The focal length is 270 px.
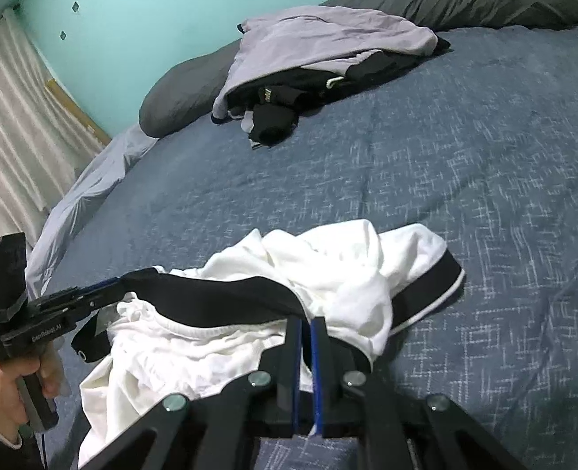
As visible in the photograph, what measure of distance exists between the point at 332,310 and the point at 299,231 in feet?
0.37

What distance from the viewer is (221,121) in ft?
2.28

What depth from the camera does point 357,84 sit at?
0.40m

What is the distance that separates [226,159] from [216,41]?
941 mm

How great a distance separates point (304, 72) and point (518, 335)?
484 millimetres

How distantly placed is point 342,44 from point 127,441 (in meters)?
0.59

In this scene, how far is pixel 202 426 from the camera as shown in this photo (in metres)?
0.06

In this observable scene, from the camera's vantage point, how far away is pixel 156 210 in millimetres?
487

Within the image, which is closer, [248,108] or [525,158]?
[525,158]

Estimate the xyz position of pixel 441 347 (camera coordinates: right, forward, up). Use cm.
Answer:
(8.4, 12.4, -6.1)

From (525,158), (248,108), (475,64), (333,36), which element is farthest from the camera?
(248,108)

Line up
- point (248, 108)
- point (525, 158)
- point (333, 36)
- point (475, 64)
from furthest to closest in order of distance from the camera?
point (248, 108) → point (333, 36) → point (475, 64) → point (525, 158)

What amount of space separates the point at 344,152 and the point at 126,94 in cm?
168.8

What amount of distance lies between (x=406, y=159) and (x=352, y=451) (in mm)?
240

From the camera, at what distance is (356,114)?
0.35m

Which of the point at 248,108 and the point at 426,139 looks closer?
the point at 426,139

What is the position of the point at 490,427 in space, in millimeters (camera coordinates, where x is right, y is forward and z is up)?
(99, 80, -93)

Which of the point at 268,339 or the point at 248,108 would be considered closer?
the point at 268,339

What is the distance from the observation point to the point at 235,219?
30.2 cm

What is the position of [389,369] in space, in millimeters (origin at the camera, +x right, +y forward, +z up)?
(57, 133, -76)

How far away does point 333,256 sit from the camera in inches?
6.69

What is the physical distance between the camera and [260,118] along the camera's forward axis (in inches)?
17.37

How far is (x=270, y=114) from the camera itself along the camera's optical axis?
0.43 m
